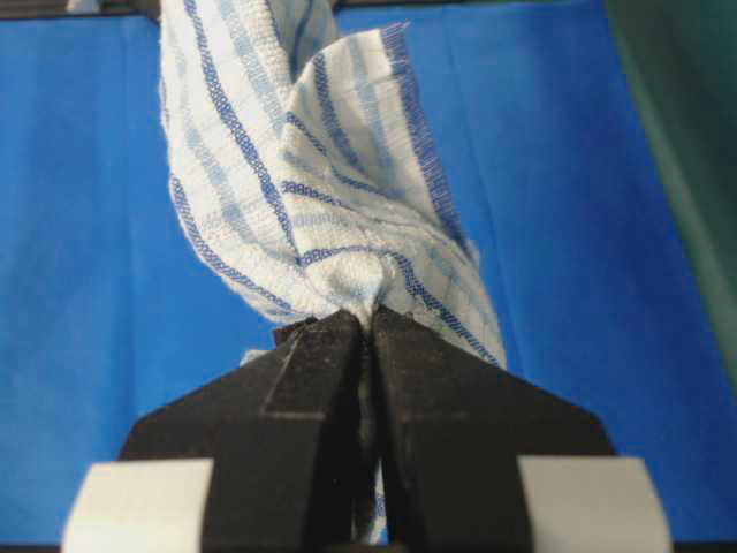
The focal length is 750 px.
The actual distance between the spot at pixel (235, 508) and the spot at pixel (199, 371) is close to 27.6 centimetres.
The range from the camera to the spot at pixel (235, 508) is 6.7 centimetres.
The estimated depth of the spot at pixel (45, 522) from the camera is 31.6 centimetres.
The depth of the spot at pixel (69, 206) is 36.0 centimetres.
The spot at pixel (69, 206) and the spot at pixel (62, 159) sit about 2.5 centimetres from each other.
